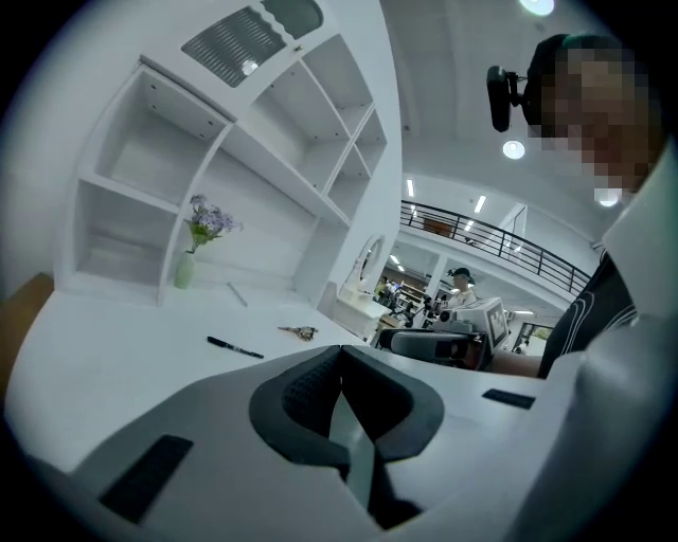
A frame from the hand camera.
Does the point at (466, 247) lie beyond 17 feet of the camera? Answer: nope
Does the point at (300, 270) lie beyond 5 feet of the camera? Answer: nope
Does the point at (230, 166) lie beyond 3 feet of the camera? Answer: nope
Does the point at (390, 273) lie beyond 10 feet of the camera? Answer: yep
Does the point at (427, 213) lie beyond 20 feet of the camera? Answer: nope
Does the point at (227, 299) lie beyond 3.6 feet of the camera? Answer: nope
